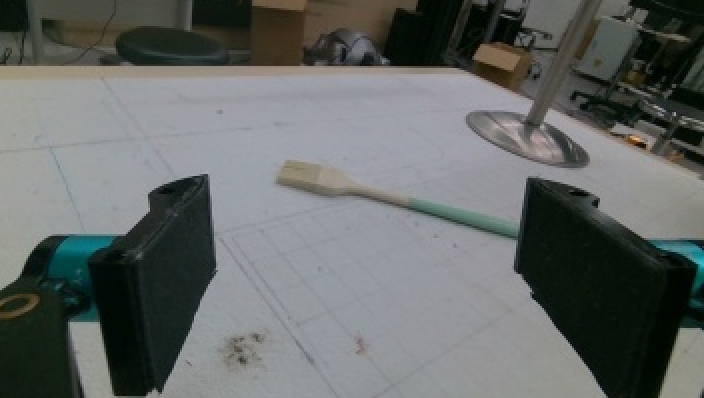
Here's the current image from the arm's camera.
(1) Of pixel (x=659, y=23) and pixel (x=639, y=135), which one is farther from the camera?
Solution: pixel (x=659, y=23)
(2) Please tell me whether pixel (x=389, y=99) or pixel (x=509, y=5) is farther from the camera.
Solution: pixel (x=509, y=5)
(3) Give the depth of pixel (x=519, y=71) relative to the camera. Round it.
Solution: 2.8 metres
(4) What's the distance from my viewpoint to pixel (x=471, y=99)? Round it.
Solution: 0.6 metres
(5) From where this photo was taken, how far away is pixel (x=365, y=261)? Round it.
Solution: 0.3 metres
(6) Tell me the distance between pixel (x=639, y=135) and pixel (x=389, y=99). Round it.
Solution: 2.5 metres
